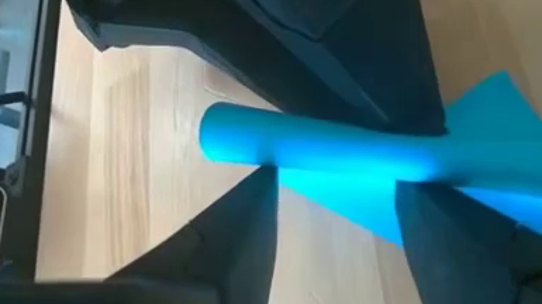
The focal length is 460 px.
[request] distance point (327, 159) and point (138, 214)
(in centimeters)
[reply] roughly 11.7 cm
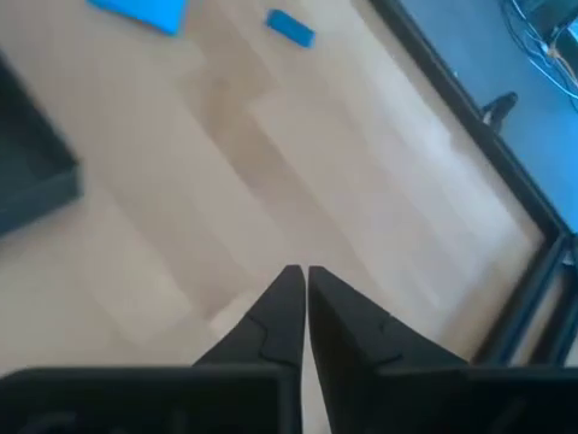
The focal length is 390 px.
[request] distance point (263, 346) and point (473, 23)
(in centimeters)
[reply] roughly 280.8 cm
